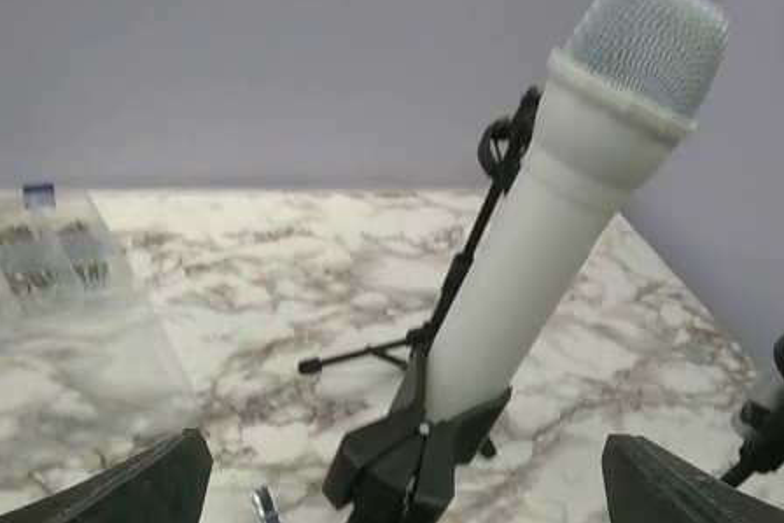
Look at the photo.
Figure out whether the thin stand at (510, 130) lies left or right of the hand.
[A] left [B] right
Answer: B
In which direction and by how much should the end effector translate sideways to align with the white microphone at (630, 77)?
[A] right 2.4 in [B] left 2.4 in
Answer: A
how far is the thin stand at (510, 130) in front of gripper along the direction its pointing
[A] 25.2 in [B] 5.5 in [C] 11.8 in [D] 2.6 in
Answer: C
